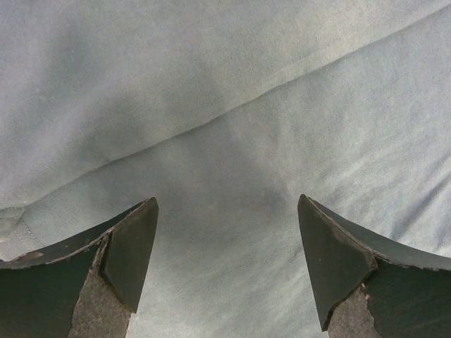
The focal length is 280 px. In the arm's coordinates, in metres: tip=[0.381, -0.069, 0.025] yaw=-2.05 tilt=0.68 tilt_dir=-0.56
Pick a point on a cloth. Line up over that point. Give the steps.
Cloth: at (345, 127)
Going straight down, the gripper lands at: (225, 196)
Gap right in the picture ≈ 0.071 m
Gap up in the picture ≈ 0.039 m
Picture right, in the arm's axes = (cos(yaw), sin(yaw)) = (cos(-2.05), sin(-2.05)) = (-0.461, -0.887)
Picture up, in the arm's axes = (-sin(yaw), cos(yaw)) = (0.887, -0.461)
Move = gap right * picture right + gap up * picture up = 0.071 * (-0.461, -0.887) + 0.039 * (0.887, -0.461) = (0.002, -0.081) m
Target = tip + move = (0.381, -0.069) + (0.002, -0.081) = (0.383, -0.150) m
Distance to move = sqrt(0.002^2 + (-0.081)^2) = 0.081 m
Already lined up (within 0.02 m)? 0.081 >= 0.02, so no
